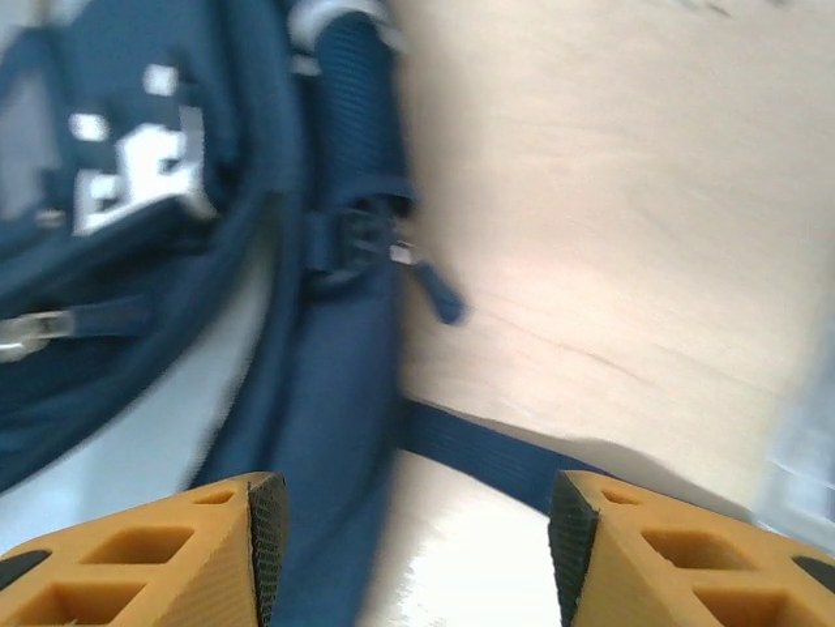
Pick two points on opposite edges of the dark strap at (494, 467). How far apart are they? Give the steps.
Actual span ≈ 2.3 cm
Opposite edges: (488, 485), (507, 435)
Span in pixels = √((507 - 488)² + (485 - 435)²) = 53 px
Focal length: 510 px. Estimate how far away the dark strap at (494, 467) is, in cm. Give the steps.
Depth = focal length × actual span / span in pixels = 510 × 2.3 / 53 = 22.1 cm
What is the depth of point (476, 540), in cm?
21.7
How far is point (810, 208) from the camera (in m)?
0.167
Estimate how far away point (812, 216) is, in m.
0.166
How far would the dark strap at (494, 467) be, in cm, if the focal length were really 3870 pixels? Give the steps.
Depth = focal length × actual span / span in pixels = 3870 × 2.3 / 53 = 167.9 cm
